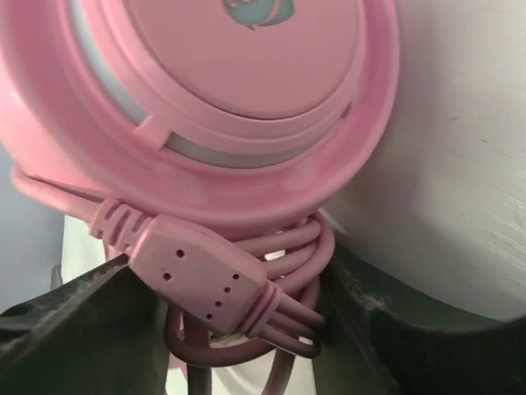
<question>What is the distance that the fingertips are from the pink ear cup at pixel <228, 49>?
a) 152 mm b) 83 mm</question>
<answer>b)</answer>
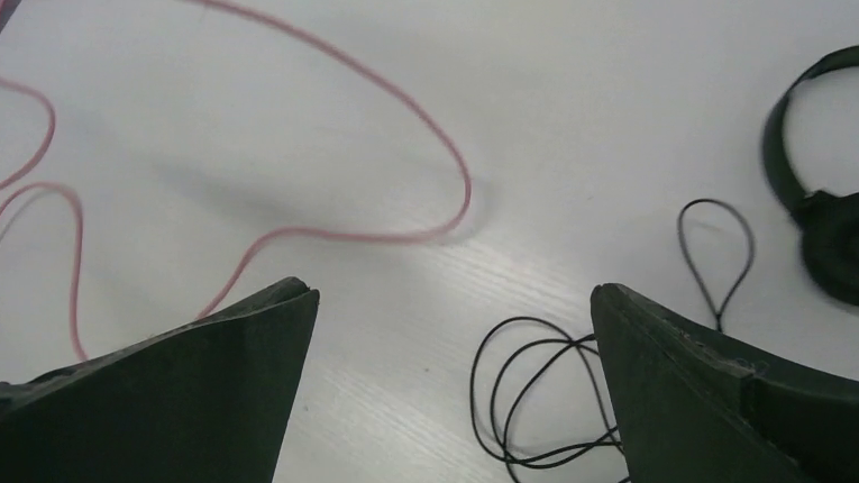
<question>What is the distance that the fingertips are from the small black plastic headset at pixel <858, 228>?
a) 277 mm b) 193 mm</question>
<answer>a)</answer>
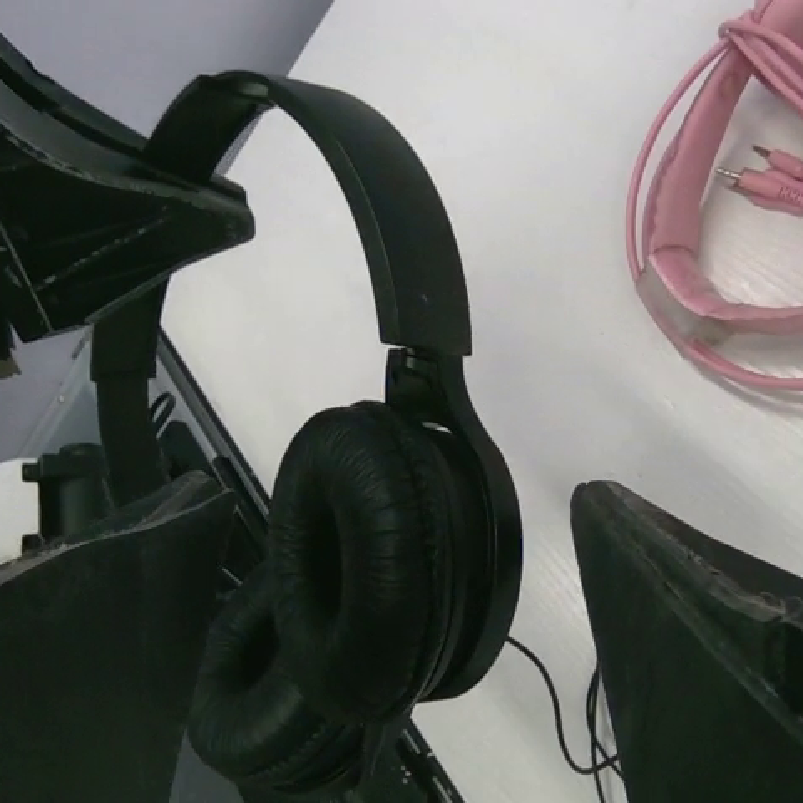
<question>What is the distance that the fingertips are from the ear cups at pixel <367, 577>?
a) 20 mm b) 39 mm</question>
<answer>a)</answer>
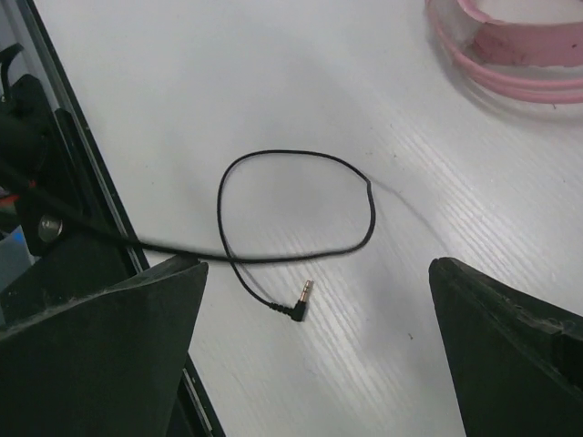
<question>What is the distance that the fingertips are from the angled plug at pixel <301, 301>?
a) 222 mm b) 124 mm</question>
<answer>b)</answer>
